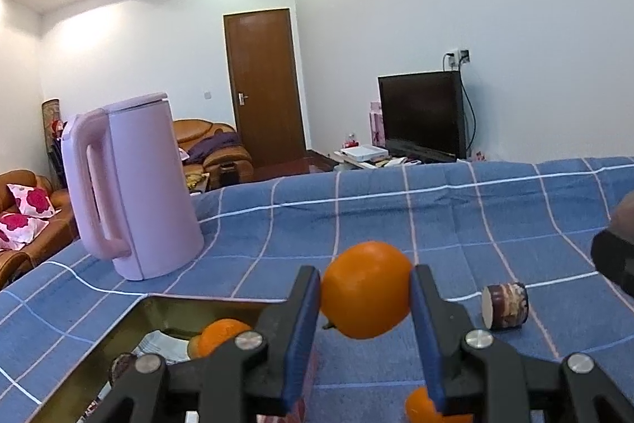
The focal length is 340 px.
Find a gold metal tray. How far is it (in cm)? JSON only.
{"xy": [183, 317], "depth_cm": 23.7}
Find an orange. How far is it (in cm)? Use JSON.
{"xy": [366, 281], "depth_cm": 11.4}
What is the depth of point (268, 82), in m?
4.082
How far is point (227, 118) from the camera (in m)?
3.926
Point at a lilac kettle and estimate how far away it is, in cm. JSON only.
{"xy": [133, 208], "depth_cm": 32.5}
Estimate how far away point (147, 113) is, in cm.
32.8
